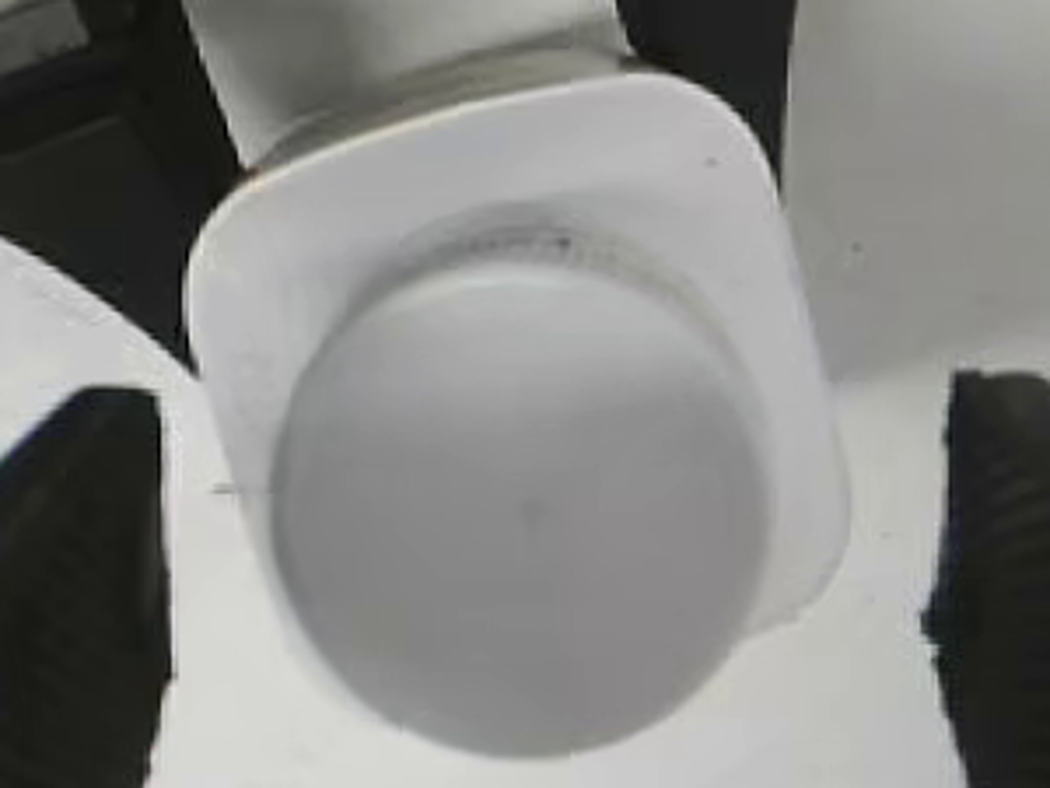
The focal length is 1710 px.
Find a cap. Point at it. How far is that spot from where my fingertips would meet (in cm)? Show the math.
Where the fingertips would meet: pixel (562, 509), depth ≈ 12.1 cm
Cap: pixel (519, 530), depth ≈ 13.2 cm
Forward = object depth - fingertip depth = 13.2 - 12.1 = 1.1 cm
Right of the fingertips ≈ -0.3 cm
Down from the fingertips ≈ 0.4 cm
Straight-line distance = √(forward² + right² + down²) = √(1.1² + (-0.3)² + 0.4²) = 1.2 cm
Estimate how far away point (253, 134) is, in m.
0.254
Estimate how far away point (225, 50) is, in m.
0.254
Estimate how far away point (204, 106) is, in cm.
20.9
